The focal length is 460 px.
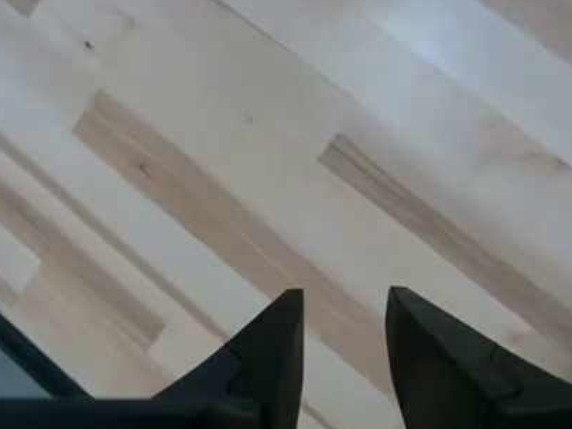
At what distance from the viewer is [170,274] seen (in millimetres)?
307

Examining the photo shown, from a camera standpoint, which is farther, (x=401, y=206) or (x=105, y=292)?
(x=105, y=292)

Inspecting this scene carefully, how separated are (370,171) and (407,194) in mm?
26

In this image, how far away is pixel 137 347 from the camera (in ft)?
1.03

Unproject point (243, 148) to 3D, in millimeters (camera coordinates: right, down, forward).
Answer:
(-27, -42, 294)

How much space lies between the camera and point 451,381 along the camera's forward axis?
0.07 meters

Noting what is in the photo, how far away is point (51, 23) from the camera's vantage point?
1.053 feet

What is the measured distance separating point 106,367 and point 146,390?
0.03 metres

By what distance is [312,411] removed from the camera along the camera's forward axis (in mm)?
289

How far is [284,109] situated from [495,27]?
5.16 inches

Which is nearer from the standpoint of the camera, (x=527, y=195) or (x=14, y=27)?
(x=527, y=195)

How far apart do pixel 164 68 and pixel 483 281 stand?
0.24 meters

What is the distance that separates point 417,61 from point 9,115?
0.28m

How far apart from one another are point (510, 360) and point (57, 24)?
0.35 meters

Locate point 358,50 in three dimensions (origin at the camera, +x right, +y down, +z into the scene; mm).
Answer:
(44, -99, 278)

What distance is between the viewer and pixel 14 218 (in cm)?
33.1

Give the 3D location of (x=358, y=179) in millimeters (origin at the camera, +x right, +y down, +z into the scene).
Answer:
(44, -21, 280)

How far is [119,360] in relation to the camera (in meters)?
0.32

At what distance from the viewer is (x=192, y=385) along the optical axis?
6.1cm

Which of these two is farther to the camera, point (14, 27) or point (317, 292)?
point (14, 27)

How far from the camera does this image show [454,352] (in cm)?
7.0
